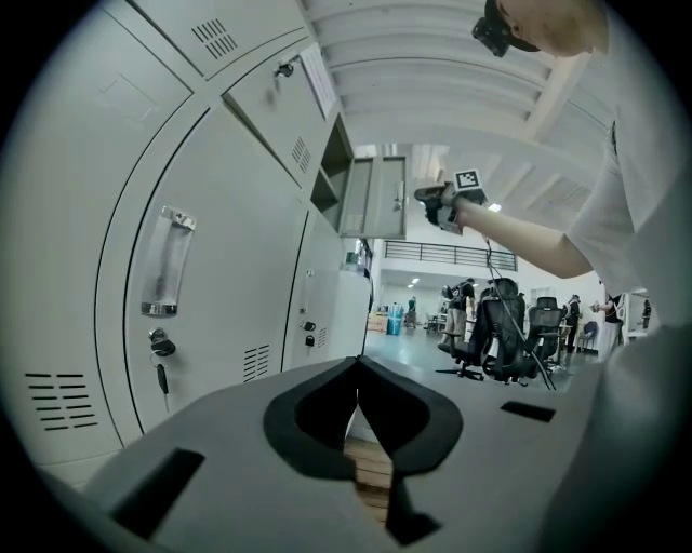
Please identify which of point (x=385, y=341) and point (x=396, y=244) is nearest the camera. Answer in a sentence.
Point (x=385, y=341) is the nearer one.
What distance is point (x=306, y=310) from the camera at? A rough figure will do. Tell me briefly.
0.4m, roughly.
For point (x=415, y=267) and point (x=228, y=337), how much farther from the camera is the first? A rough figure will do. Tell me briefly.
About 5.3m.
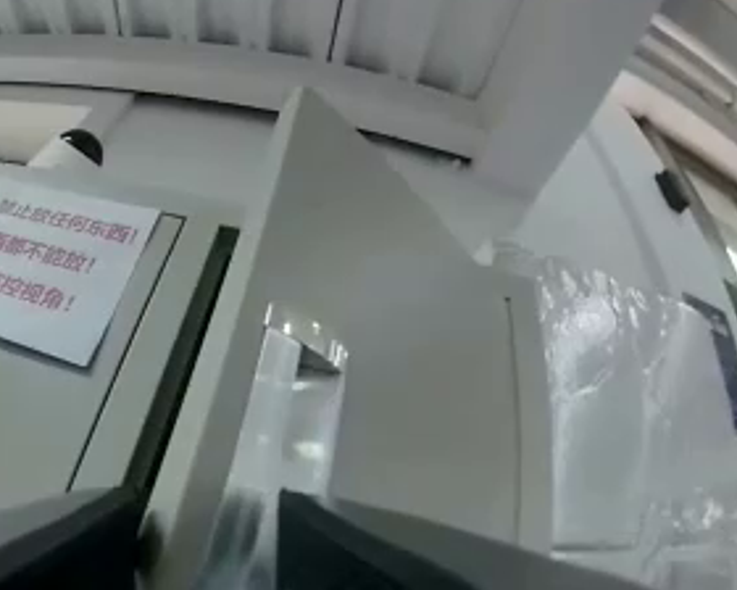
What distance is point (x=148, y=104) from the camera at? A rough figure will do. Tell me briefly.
1.1m, roughly.
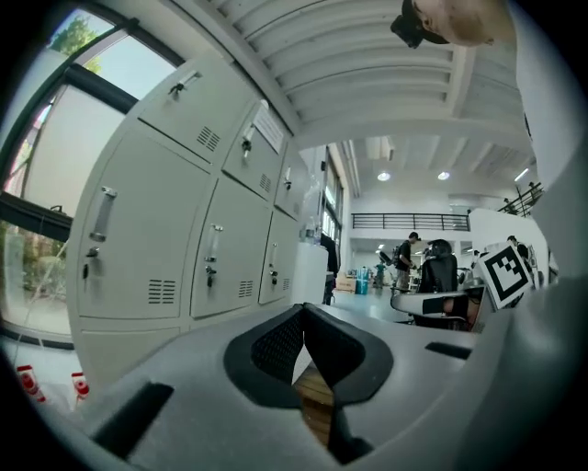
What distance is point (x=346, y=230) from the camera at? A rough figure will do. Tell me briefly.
5.2m, roughly.
